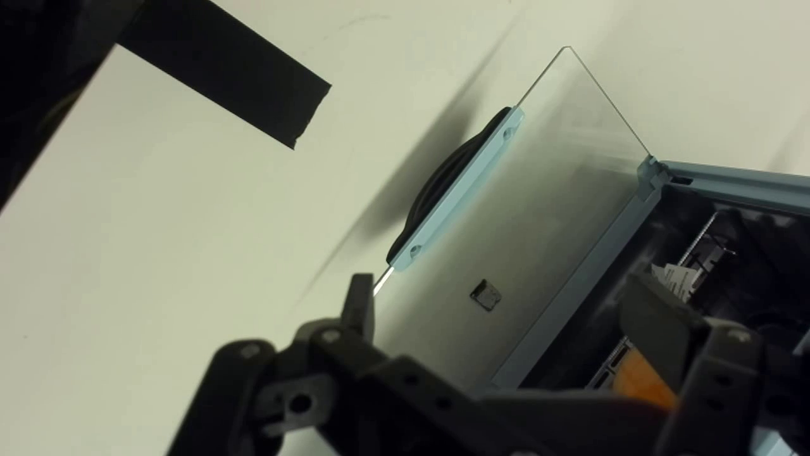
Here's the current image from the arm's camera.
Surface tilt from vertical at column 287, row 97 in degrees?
Approx. 89°.
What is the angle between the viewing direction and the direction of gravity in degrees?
Approx. 24°.
